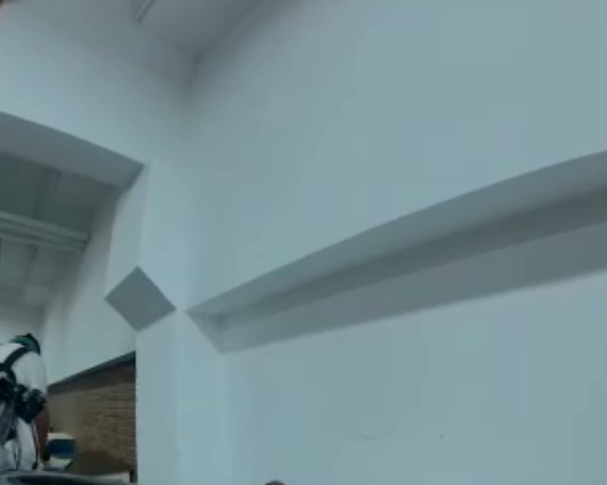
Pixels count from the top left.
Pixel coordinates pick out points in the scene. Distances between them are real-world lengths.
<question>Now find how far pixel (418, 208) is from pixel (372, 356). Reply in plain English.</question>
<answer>The estimated distance from pixel (418, 208) to pixel (372, 356) is 1.2 feet.</answer>
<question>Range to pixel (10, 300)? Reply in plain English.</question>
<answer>Pixel (10, 300) sits 13.3 feet from the camera.</answer>
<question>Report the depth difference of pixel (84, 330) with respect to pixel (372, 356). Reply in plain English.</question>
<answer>The depth gap between pixel (372, 356) and the farther pixel (84, 330) is 4.6 feet.</answer>
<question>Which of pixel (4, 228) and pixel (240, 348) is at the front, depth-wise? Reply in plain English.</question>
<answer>Of the two, pixel (4, 228) and pixel (240, 348), the one nearest the camera is pixel (240, 348).</answer>
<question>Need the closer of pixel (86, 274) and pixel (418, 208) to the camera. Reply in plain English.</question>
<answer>When pixel (86, 274) and pixel (418, 208) are compared by distance to the camera, the closer is pixel (418, 208).</answer>
